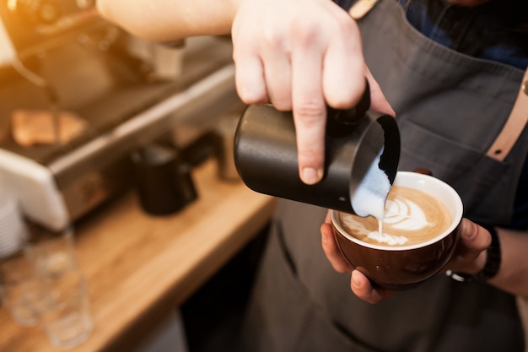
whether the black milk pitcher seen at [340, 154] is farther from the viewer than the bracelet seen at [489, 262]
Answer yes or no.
No
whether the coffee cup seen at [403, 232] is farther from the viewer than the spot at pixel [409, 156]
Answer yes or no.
No
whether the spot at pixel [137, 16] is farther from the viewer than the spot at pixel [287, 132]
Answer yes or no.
Yes
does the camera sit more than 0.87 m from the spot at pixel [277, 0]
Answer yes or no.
No
